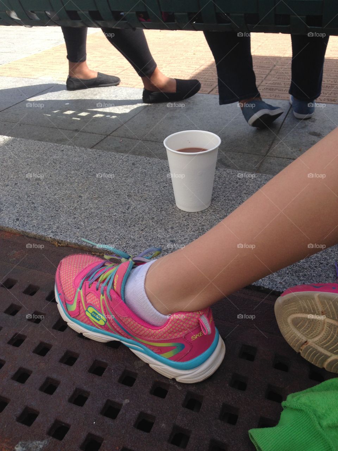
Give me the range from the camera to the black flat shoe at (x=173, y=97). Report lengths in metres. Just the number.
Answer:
2.29
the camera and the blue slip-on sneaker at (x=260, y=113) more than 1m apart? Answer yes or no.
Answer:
yes
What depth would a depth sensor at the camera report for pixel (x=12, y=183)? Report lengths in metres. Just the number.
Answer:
1.73
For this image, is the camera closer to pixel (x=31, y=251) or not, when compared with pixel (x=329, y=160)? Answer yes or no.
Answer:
no
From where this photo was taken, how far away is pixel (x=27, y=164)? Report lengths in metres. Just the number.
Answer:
1.82
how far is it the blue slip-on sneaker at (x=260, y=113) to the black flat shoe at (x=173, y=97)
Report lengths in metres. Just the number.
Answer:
0.50
